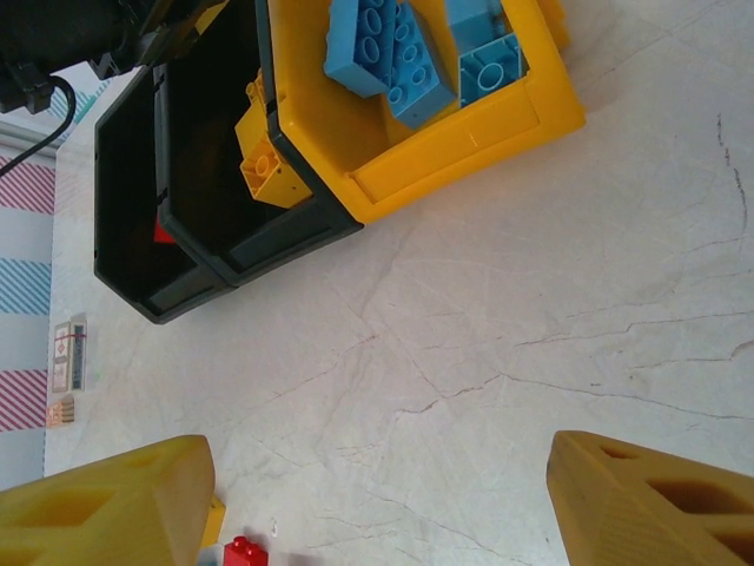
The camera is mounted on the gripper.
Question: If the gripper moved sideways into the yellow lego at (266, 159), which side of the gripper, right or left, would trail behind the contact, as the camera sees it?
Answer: Right

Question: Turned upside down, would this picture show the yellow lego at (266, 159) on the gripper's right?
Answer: Yes

